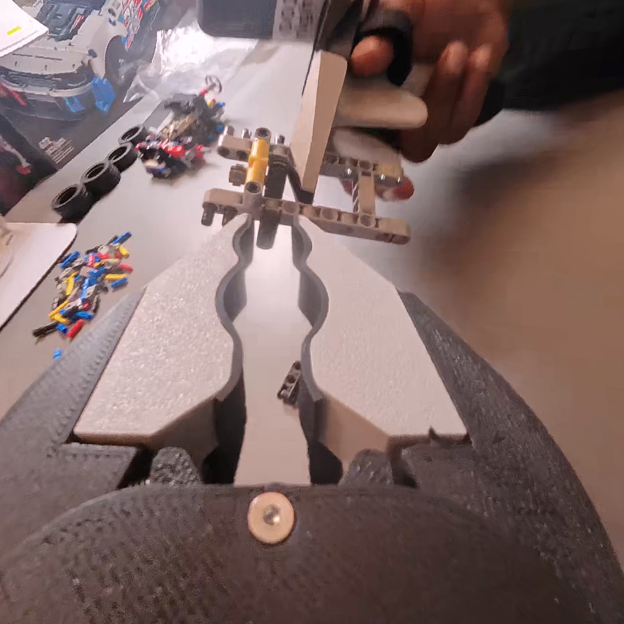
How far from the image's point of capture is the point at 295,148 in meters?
0.159

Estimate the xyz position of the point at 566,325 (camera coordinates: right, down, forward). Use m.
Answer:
(0.118, 0.003, 0.198)

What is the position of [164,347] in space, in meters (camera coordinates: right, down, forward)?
(-0.031, 0.007, 0.079)

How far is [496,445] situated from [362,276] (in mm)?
48

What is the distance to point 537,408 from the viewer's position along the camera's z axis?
0.606 ft

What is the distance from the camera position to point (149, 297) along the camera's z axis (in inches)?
3.56

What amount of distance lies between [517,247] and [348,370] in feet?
0.617

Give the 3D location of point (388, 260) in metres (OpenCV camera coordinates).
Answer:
(0.046, -0.035, 0.249)

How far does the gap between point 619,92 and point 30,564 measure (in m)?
0.363

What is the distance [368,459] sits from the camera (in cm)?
6.6

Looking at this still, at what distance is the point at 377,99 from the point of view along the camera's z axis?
0.565 feet

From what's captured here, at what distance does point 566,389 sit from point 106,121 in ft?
2.171

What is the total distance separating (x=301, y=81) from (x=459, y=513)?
47.1 centimetres

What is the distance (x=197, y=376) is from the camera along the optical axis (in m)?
0.074

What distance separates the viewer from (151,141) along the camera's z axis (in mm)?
406

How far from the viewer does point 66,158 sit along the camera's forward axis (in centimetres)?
52.4

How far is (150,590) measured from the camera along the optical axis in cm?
4.8

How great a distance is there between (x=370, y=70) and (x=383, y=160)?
0.147 ft
